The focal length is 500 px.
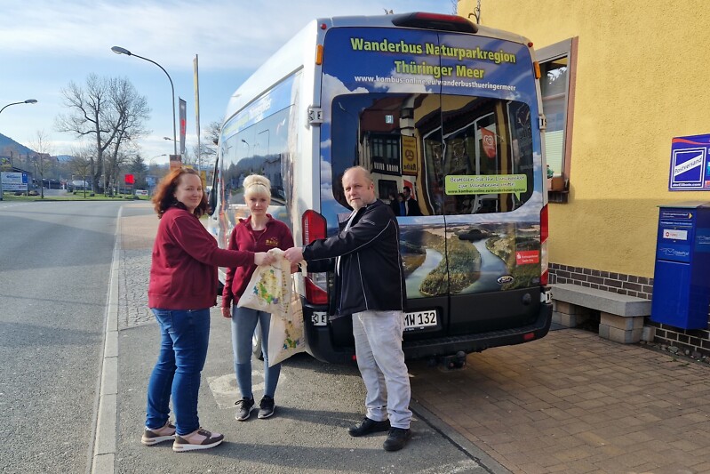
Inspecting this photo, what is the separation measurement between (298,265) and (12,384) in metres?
2.87

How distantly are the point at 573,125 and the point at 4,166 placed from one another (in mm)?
78983

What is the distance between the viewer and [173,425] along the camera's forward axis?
3447 mm

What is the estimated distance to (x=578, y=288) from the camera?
19.3 feet

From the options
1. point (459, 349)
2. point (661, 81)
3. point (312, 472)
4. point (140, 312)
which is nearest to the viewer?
point (312, 472)

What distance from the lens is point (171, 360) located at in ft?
10.6

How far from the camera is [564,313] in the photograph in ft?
19.6

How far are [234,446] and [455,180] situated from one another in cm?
235

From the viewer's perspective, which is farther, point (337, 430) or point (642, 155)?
point (642, 155)

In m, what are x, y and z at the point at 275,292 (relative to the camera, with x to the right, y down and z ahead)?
(-0.54, 0.37, 3.38)

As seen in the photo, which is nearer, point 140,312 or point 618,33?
point 618,33

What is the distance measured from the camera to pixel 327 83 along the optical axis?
3277 millimetres

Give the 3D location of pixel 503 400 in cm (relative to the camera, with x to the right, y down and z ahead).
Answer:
(116, 128, 392)

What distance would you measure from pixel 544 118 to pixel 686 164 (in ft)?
6.15

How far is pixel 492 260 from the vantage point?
374 cm

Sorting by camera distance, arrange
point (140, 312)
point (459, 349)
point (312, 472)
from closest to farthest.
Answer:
1. point (312, 472)
2. point (459, 349)
3. point (140, 312)

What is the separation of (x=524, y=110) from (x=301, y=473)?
3.00 m

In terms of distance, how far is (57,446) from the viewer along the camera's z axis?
10.8 ft

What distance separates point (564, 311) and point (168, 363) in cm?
461

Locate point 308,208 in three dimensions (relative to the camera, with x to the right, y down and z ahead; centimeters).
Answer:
(-30, -19, 331)

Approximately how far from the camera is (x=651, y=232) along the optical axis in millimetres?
5148

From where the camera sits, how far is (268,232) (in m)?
3.47
